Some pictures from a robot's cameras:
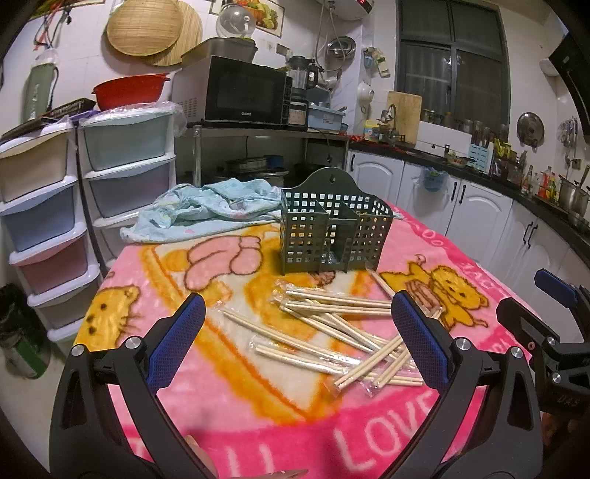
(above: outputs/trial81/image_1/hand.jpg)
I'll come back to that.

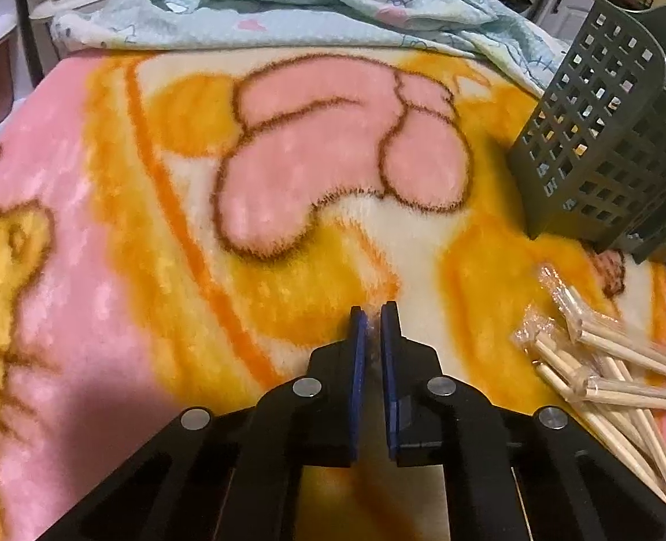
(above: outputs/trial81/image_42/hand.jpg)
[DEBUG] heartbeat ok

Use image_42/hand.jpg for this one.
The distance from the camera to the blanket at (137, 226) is 5.0 inches.
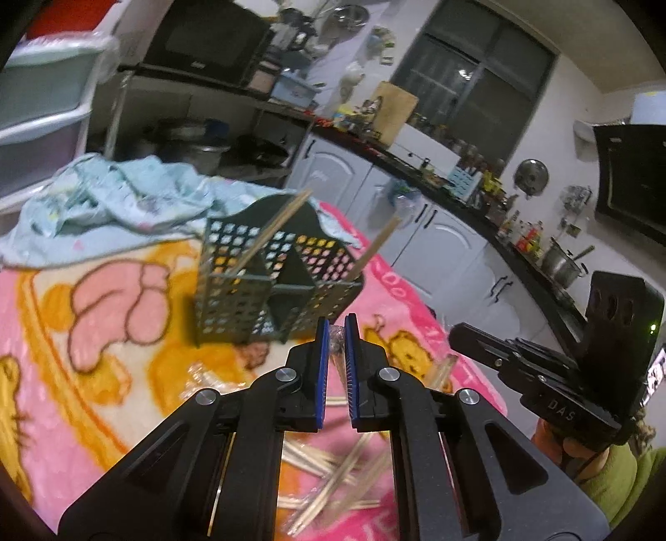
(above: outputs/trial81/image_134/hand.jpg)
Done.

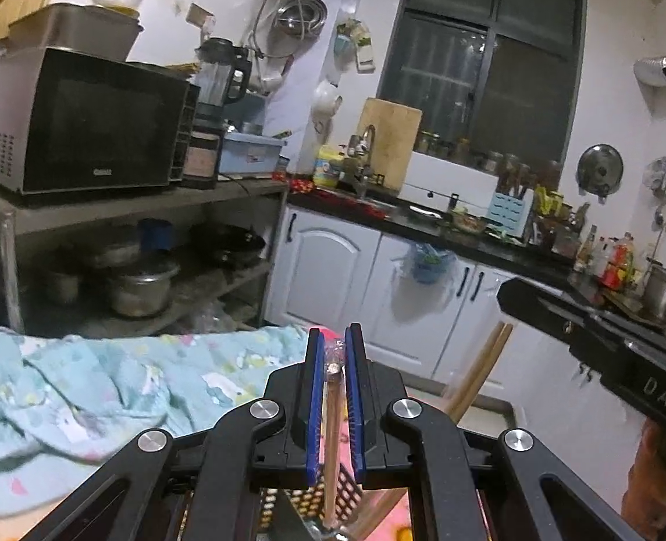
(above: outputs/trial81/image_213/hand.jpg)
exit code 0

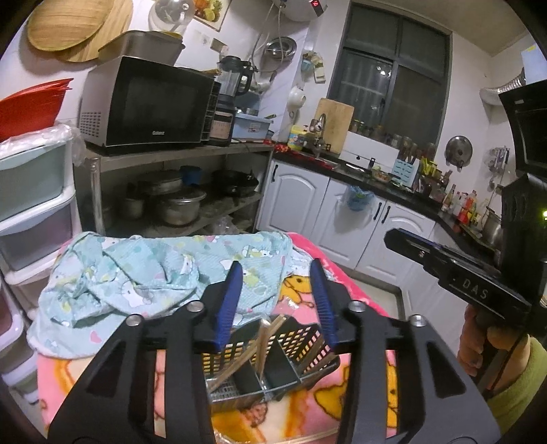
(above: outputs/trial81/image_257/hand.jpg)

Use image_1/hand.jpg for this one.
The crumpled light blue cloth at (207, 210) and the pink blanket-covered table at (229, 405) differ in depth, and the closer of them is the pink blanket-covered table.
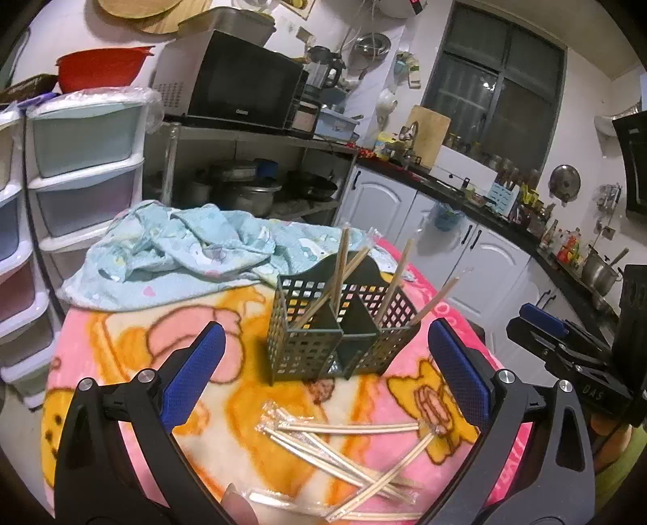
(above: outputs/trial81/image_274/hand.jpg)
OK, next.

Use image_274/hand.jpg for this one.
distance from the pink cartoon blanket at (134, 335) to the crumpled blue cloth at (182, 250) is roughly 7.1 inches
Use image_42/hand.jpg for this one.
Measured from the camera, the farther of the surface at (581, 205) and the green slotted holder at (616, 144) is the surface at (581, 205).
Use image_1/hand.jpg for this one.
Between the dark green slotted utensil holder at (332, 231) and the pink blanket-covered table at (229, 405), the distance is 11.1 inches.
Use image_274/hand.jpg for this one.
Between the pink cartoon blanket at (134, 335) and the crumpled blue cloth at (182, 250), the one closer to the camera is the pink cartoon blanket.
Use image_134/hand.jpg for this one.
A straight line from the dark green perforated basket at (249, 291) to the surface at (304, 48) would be 57.0 inches long.
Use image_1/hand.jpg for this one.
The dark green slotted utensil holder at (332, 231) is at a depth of 14.0 inches.
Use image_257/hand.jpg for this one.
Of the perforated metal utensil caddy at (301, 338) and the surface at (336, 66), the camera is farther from the surface at (336, 66).
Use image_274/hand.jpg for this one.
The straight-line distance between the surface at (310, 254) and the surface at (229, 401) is 14.0 inches.
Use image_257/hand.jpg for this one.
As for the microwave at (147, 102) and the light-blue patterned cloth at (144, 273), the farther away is the microwave.
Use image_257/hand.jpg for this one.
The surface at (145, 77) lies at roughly 16.0 inches from the camera.
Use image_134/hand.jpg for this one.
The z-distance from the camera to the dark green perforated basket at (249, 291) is 9.0 inches.
